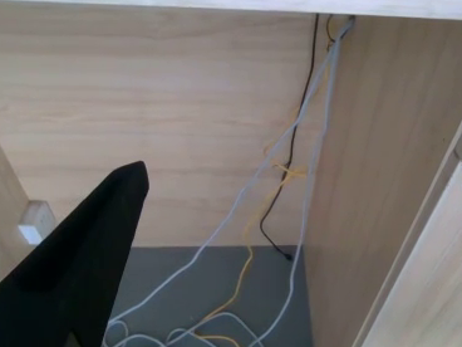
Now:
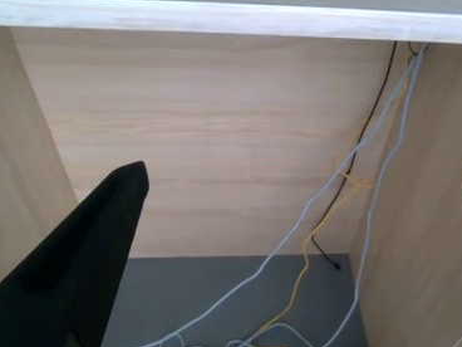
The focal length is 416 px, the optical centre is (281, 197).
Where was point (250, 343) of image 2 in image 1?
[193, 332]
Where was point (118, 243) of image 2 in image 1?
on the gripper
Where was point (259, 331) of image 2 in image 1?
[203, 320]
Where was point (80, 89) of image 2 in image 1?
[11, 77]
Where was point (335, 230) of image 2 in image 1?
[282, 221]
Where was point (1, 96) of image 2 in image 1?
out of view
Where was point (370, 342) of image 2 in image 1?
[313, 333]
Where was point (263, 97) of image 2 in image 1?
[191, 85]
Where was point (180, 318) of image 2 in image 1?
[127, 305]
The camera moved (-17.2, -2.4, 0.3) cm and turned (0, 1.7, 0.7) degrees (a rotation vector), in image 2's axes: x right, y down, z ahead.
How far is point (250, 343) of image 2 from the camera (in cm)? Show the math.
Same point in image 1: (193, 332)
Lens distortion: small
Without the rotation = (193, 332) rotated by (0, -1.7, -0.7) degrees = (182, 334)
Disparity in x = 182 − 250 = -68 px
Pixels from centre = 182 − 281 = -99 px
Depth = (focal length × move right − pixels from centre × move ahead) ÷ disparity = (416 × (-17.2) − (-99) × 0.3) ÷ (-68) = (-7155.2 − (-29.7)) ÷ (-68) = -7125.5 ÷ (-68) = 104.8 cm
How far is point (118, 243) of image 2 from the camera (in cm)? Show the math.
Same point in image 1: it moves with the camera, so can't triangulate
Depth by eye ≈ 10.7 cm
